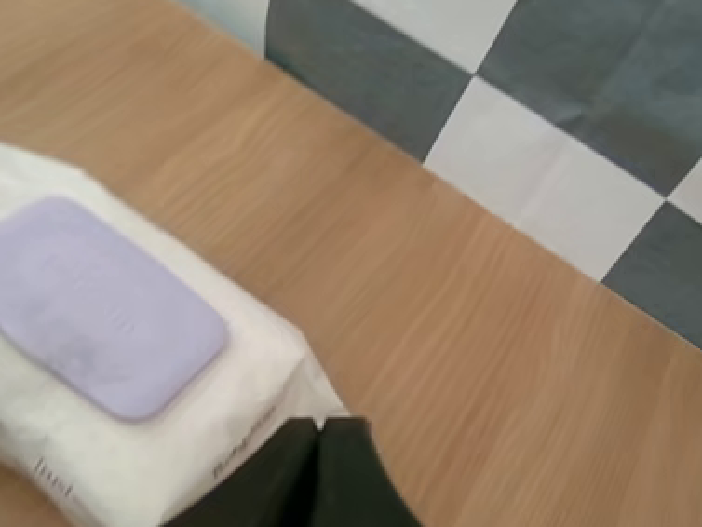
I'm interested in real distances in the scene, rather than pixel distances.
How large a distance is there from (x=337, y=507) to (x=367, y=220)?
0.407 metres

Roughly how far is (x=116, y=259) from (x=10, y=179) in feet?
0.307

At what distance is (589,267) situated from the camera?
20.19 inches

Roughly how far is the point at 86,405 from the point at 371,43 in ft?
1.069

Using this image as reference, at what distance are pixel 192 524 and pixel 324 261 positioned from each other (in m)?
0.378

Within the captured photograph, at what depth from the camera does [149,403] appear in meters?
0.295

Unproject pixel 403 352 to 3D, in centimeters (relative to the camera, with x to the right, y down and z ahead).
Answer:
(3.2, 5.3, 43.1)

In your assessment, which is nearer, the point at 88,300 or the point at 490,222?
the point at 88,300

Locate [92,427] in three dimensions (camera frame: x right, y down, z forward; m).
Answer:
(-0.099, 0.063, 0.287)

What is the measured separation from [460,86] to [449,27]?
4.1 cm

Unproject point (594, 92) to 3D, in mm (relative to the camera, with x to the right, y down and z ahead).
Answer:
(159, -112, 457)

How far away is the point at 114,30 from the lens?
525 millimetres

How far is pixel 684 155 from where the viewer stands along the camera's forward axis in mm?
444

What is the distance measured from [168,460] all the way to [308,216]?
0.216 meters

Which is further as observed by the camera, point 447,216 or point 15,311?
point 447,216

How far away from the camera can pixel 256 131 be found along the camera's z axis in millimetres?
506

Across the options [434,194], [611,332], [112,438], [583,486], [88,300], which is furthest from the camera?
[434,194]

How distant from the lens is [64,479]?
283 mm

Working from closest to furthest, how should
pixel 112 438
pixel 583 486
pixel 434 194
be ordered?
pixel 112 438 → pixel 583 486 → pixel 434 194

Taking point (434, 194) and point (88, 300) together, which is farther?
point (434, 194)

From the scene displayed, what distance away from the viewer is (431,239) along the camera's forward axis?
0.492m

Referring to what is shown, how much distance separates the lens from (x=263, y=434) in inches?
12.92

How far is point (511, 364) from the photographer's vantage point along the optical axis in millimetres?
447
